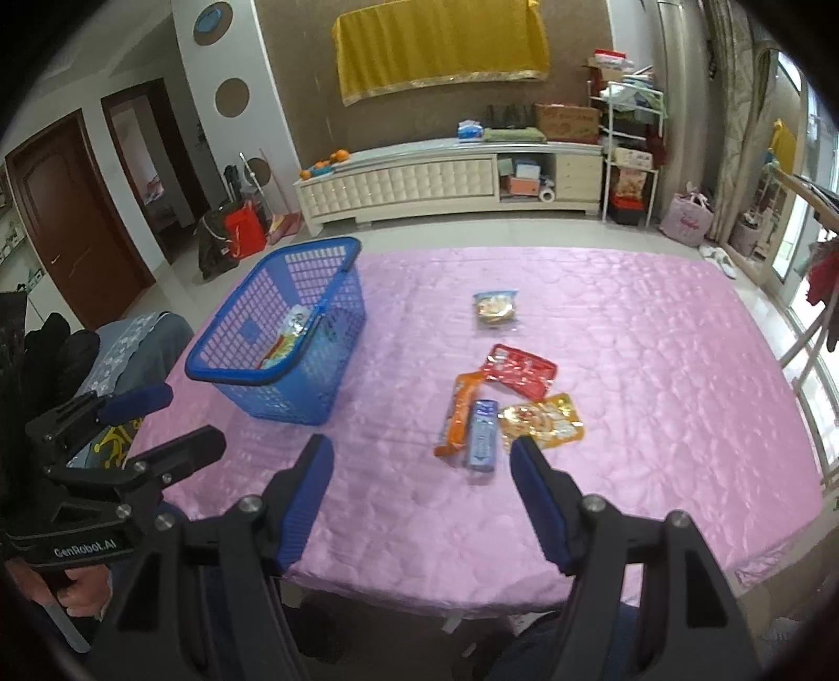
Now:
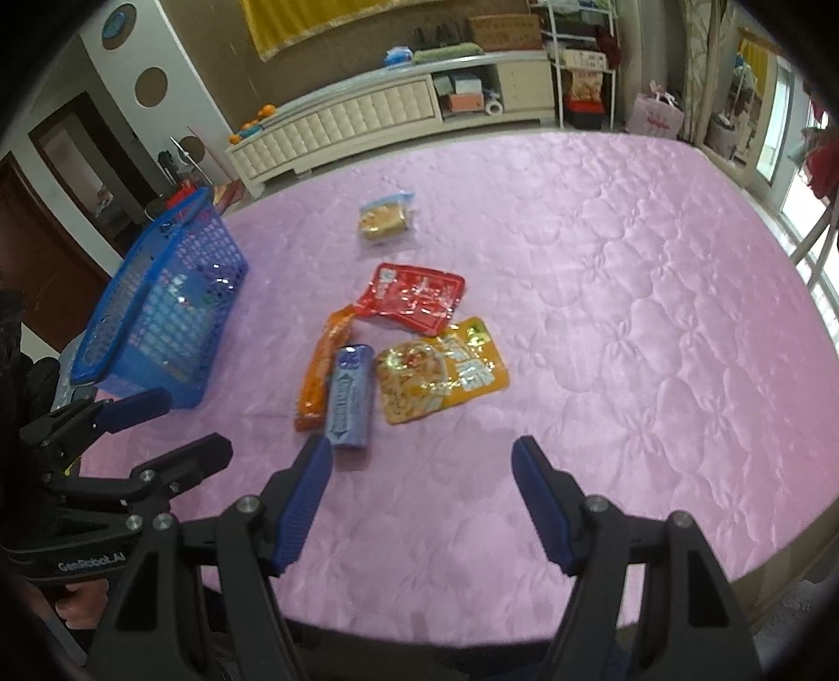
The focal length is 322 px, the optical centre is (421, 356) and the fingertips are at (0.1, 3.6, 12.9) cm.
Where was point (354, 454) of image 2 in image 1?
[486, 473]
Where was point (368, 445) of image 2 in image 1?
[495, 468]
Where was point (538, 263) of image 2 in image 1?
[602, 360]
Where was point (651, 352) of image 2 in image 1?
[667, 425]
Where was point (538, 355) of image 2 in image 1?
[600, 421]
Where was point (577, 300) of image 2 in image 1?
[625, 389]
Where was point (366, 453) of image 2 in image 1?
[493, 474]
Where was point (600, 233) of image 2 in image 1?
[642, 343]
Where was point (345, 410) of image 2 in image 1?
[484, 443]
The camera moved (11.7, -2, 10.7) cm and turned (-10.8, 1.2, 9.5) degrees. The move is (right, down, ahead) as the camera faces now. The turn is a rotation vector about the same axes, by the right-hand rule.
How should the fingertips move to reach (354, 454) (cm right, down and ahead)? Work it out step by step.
Match in image 1: (486, 473)
Lens distortion: too large to triangulate
Depth by eye ≈ 21.6 cm
Right of the camera ≈ -4.7 cm
Down from the camera ≈ 6.9 cm
From the fingertips = (right, down, depth) - fingertips = (-4.7, 6.9, 21.6) - (0.1, 3.6, 12.9) = (-4.8, 3.3, 8.7) cm
Would closing now pinch that exact spot? no
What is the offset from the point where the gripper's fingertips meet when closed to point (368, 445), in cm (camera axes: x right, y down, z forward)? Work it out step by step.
Match in image 1: (495, 468)
Lens distortion: too large to triangulate
Depth by eye ≈ 21.7 cm
Right of the camera ≈ -3.7 cm
Down from the camera ≈ 6.2 cm
From the fingertips = (right, down, depth) - fingertips = (-3.7, 6.2, 21.7) - (0.1, 3.6, 12.9) = (-3.8, 2.6, 8.8) cm
Would closing now pinch that exact spot? no
